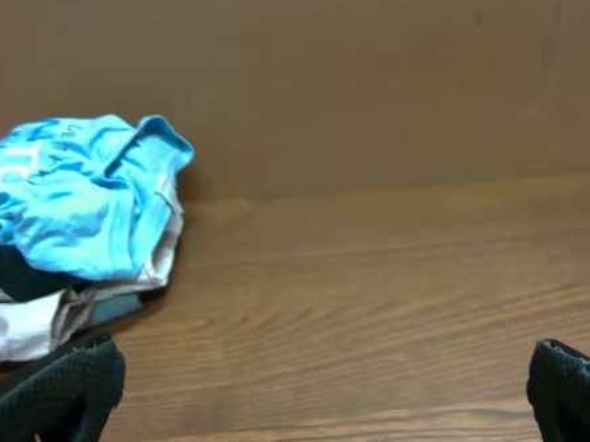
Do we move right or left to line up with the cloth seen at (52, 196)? Left
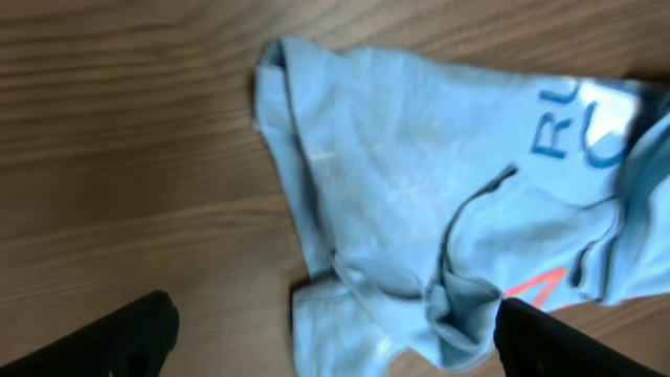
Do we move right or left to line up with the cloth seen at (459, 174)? Right
